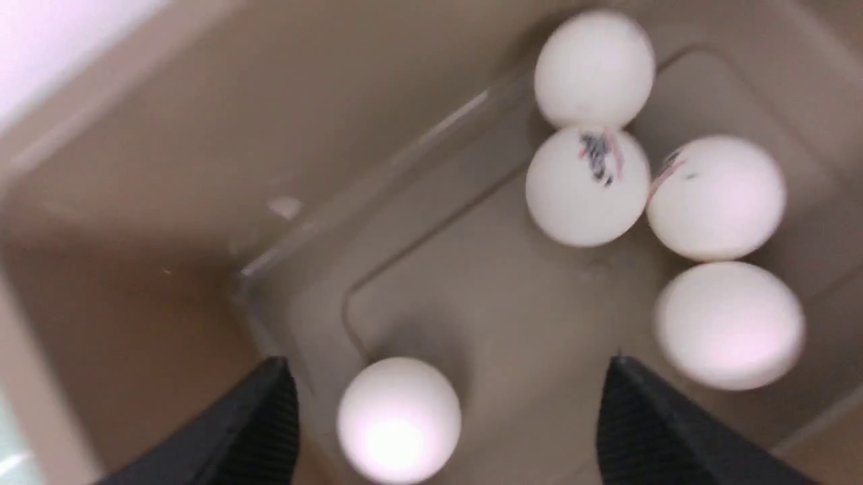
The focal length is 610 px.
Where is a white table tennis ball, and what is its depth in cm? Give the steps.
Location: (400, 411)
Endpoints: (338, 420), (460, 420)
Apparent size = 460 - 338 = 122 px
Physical size: about 3.7 cm
Depth = focal length * physical size / apparent size = 610 * 3.7 / 122 = 18.5 cm
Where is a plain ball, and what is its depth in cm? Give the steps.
Location: (729, 310)
Endpoints: (730, 261), (730, 389)
Apparent size = 389 - 261 = 128 px
Physical size: about 3.7 cm
Depth = focal length * physical size / apparent size = 610 * 3.7 / 128 = 17.6 cm
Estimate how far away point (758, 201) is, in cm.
17.4
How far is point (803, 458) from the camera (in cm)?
18.3
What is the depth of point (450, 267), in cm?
21.3
